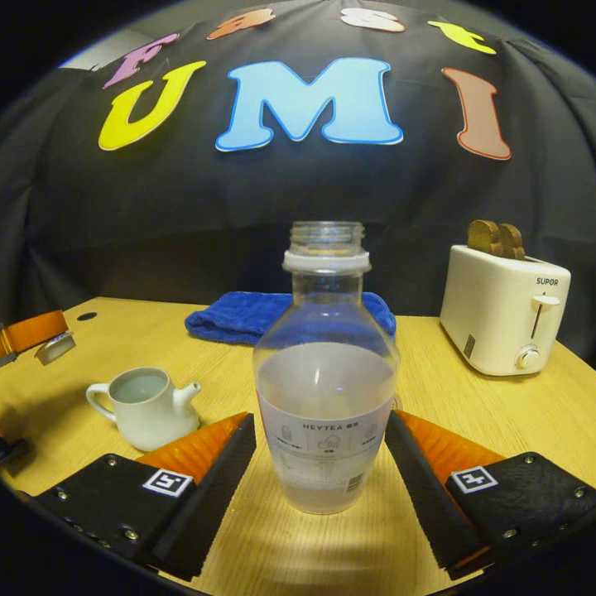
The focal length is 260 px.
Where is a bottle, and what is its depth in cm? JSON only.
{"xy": [325, 353], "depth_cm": 8.7}
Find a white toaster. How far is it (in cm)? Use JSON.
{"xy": [505, 292], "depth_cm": 23.9}
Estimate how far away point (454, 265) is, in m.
0.388
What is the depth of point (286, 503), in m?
0.135
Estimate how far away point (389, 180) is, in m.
0.433
